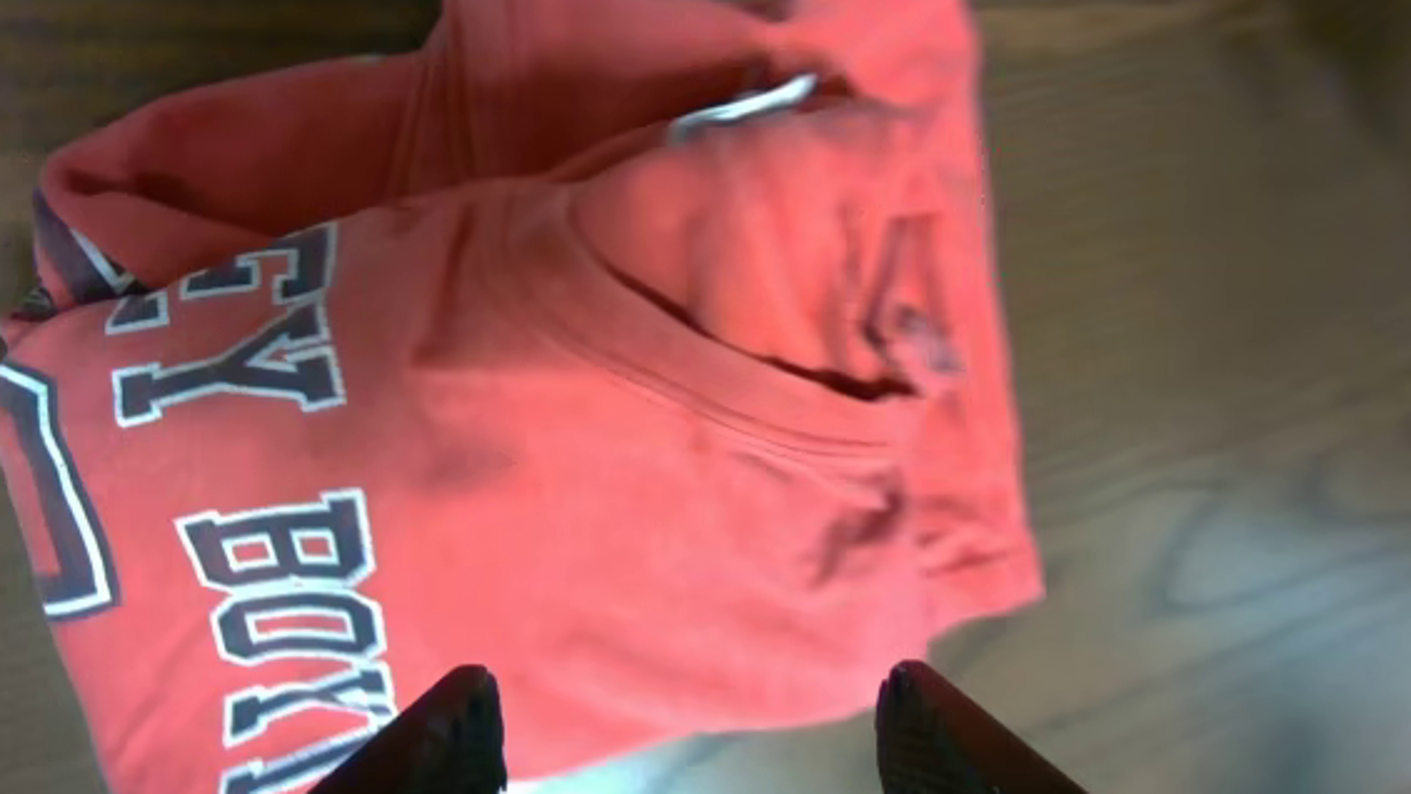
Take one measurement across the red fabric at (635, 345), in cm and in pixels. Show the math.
Actual span: about 26.6 cm
Opposite edges: (8, 480), (990, 269)
Span in pixels = sqrt((990 - 8)^2 + (480 - 269)^2) = 1004 px
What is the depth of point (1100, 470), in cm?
30.7
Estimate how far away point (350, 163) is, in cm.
20.1
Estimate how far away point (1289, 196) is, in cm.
33.3
